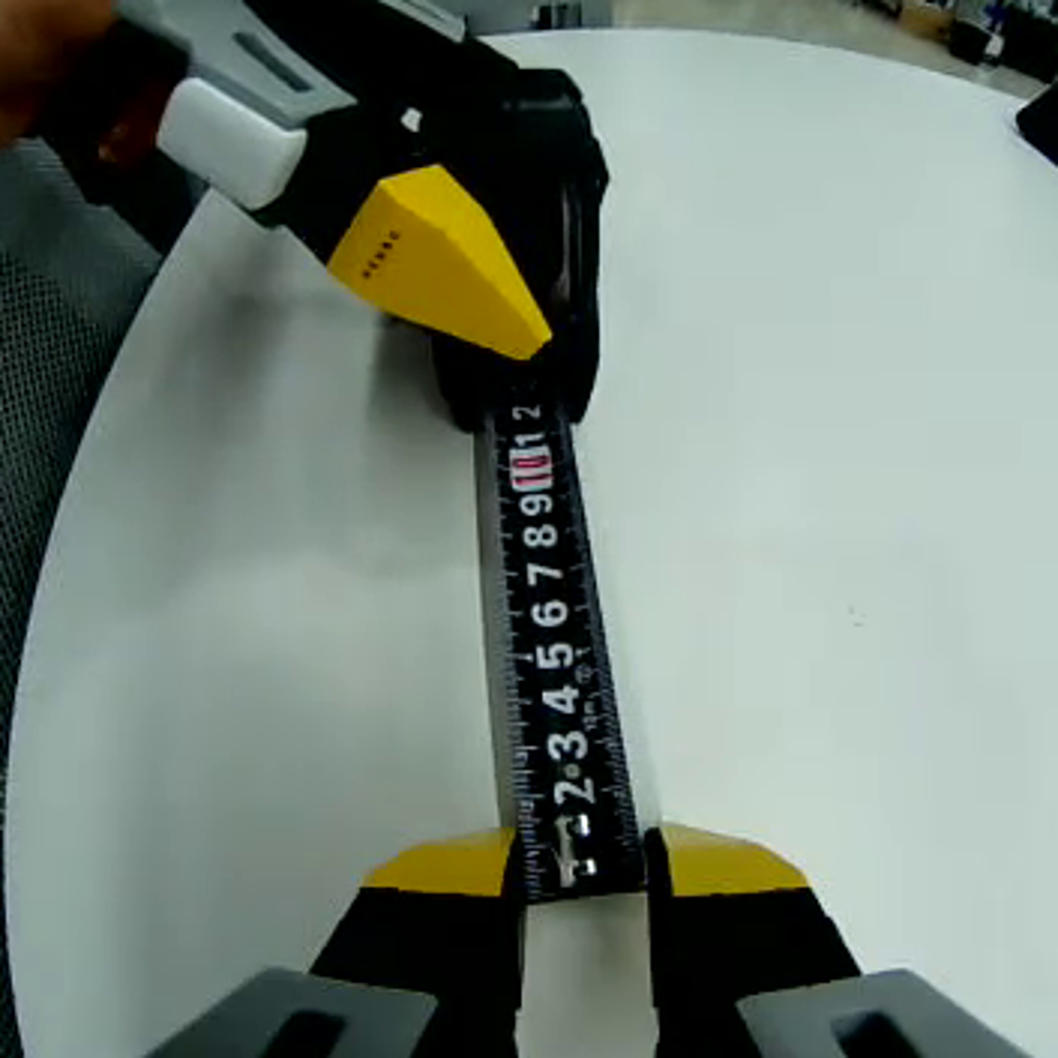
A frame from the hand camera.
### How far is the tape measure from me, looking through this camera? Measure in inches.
4.9 inches from the camera.

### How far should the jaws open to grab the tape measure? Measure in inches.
Approximately 1.0 inches.

